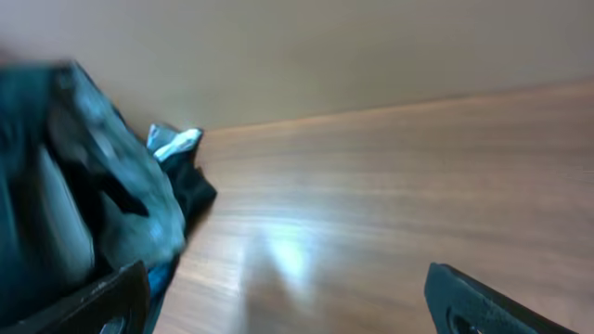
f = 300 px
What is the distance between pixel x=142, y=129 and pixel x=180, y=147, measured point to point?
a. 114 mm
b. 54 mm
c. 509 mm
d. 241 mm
d
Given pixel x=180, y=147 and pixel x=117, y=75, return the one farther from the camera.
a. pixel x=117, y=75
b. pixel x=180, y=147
b
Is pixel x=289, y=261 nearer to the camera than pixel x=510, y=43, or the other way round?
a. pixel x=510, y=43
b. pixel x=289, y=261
a
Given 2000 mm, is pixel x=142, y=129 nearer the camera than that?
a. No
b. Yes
b
